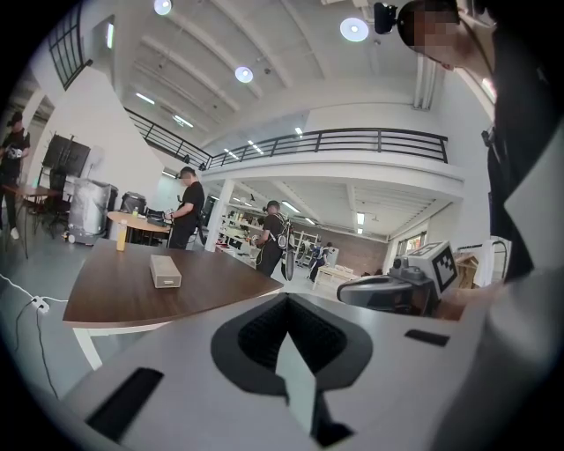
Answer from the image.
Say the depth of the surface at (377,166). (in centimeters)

188.4 centimeters.

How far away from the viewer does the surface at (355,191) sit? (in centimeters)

298.8 centimeters.

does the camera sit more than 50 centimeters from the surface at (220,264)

Yes.

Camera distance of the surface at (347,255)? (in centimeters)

606.6 centimeters.

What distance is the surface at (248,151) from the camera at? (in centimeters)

425.3 centimeters.

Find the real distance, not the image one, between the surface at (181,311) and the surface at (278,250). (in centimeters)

148.0 centimeters.

